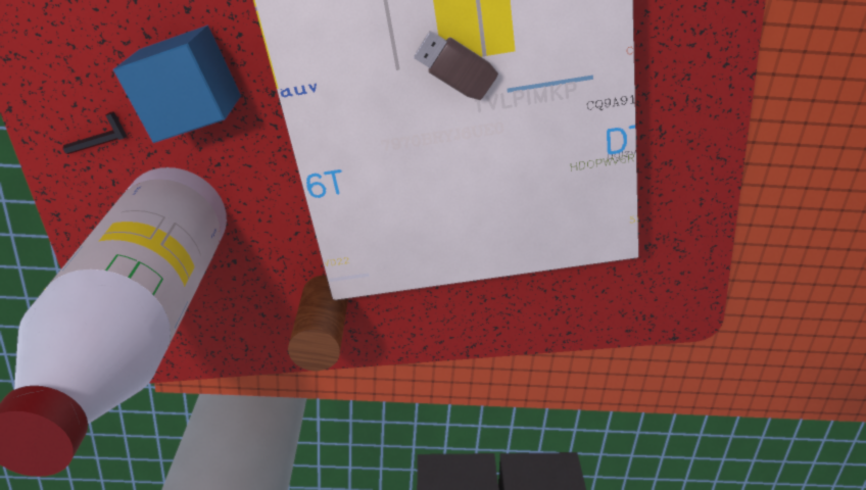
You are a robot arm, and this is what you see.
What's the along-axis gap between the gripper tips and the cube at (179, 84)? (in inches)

9.6 in

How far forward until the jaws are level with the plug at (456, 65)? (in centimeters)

24.9 cm

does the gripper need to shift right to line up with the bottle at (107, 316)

no

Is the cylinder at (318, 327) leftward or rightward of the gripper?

left

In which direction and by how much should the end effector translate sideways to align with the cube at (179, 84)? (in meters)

left by 0.120 m

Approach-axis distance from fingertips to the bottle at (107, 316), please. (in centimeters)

15.3 cm

